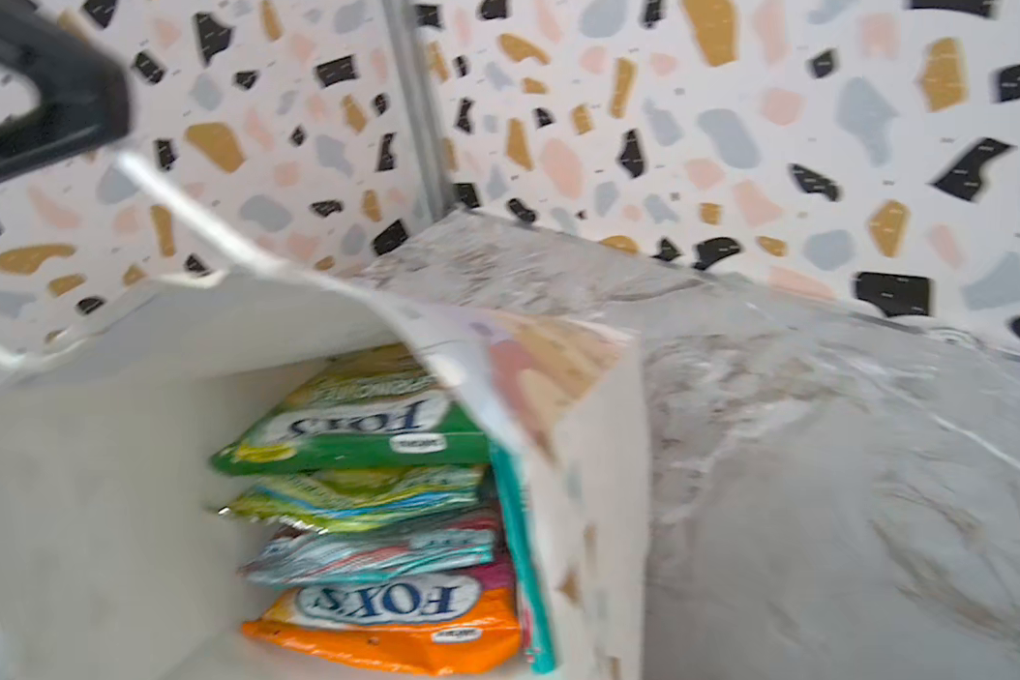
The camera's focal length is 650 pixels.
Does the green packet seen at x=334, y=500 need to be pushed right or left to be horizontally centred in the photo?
right
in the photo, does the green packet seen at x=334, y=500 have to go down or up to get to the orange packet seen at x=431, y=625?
down
